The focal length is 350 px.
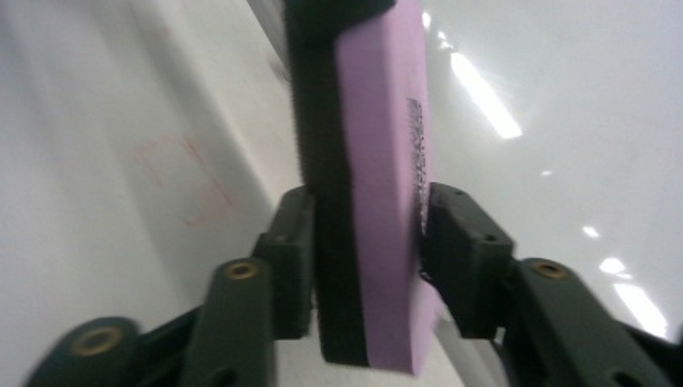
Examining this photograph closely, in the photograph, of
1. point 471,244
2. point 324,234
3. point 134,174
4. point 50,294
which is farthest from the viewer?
point 134,174

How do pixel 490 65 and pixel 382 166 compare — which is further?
pixel 490 65

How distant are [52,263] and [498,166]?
20.5cm

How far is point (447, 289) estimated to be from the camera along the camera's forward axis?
0.087m

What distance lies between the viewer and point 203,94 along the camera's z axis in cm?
19.1

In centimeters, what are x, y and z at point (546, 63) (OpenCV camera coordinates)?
(10.9, -6.9, 18.3)

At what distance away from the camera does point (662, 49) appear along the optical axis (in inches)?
6.75

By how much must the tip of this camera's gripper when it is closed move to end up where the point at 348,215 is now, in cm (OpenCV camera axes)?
(-0.7, -0.3, -2.0)

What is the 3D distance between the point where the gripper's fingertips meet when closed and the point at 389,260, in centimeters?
2.2

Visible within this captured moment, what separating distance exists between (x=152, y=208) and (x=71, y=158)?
3.7cm

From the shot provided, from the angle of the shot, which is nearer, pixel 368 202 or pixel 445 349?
pixel 368 202

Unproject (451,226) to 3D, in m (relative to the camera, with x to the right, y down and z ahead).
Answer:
(0.027, 0.008, 0.084)

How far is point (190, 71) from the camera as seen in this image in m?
0.194

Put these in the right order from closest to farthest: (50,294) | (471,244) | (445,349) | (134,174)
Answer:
1. (471,244)
2. (50,294)
3. (134,174)
4. (445,349)

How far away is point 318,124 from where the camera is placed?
0.296 feet

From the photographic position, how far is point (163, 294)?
13.6 cm

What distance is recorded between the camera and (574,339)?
2.05 inches

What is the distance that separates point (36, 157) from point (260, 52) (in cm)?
13.9

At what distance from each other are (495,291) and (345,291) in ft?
0.128

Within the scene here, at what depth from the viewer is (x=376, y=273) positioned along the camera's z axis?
0.094 meters

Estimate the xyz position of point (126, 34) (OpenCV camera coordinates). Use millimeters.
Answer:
(-113, -85, 184)

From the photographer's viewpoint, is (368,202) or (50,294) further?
(50,294)

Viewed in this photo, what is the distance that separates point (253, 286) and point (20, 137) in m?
0.137

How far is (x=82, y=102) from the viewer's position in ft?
0.511

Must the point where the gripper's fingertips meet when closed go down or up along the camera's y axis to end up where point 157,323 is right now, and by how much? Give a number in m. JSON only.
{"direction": "down", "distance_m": 0.040}

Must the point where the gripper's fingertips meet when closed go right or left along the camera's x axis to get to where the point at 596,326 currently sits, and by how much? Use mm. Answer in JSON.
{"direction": "right", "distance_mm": 32}

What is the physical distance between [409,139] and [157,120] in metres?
0.133
